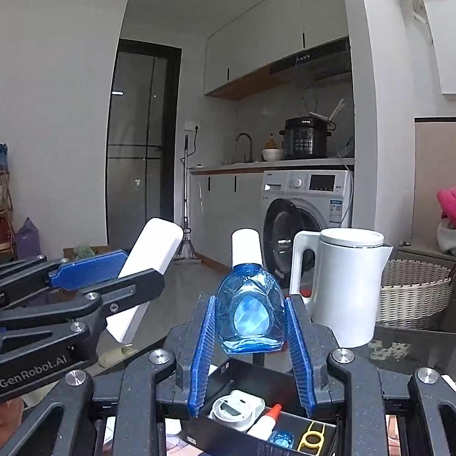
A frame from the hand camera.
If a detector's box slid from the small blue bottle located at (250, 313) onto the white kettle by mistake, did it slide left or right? right
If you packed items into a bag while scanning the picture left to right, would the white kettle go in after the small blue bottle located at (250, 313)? yes
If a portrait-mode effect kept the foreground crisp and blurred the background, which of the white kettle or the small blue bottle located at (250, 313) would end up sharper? the small blue bottle
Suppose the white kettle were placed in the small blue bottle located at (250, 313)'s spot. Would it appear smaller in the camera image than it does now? no
